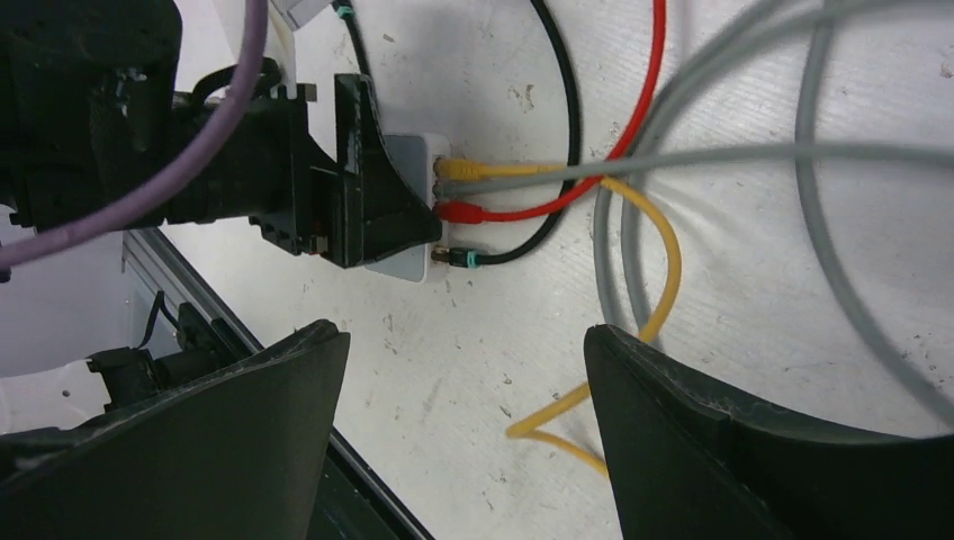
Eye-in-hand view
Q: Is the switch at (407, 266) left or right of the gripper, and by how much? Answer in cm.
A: Roughly 4.2 centimetres to the left.
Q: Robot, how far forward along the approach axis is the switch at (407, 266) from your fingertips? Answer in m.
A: Approximately 0.140 metres.
